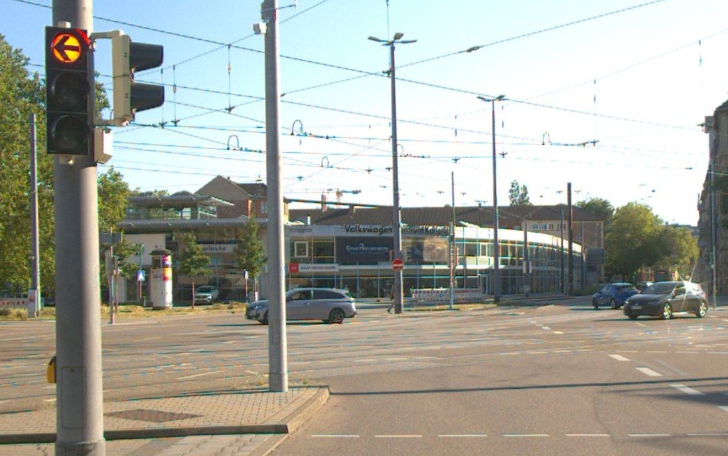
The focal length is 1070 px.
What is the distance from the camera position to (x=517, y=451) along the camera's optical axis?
10.2 metres

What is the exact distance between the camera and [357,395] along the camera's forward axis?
15.4 metres

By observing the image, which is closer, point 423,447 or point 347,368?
point 423,447

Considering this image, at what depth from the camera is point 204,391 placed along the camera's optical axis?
54.0 ft

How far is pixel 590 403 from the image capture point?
573 inches

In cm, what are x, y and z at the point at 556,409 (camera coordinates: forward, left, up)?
(1397, -254, -228)

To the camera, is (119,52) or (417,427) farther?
(417,427)

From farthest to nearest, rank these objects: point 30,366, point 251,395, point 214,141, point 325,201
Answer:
point 325,201 > point 214,141 > point 30,366 > point 251,395

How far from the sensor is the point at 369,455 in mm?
9920

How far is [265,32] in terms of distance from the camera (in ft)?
49.1

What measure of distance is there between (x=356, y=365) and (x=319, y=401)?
24.5 feet

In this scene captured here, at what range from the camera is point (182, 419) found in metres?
11.9

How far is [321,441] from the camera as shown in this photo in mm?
10985

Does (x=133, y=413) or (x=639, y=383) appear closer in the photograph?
(x=133, y=413)

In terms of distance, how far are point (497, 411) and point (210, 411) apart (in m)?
3.66

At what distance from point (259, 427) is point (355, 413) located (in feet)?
7.52

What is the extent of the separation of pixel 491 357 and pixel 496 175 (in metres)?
56.3

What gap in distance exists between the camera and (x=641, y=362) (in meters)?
20.9

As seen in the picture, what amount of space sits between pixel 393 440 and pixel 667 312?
33.0 meters

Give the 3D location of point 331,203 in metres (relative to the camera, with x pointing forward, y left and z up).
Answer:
(57.46, 1.71, 1.21)

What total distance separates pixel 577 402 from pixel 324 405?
359 centimetres

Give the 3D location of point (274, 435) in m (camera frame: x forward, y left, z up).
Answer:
(11.17, 0.93, -2.05)

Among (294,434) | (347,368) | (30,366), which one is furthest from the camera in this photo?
(30,366)
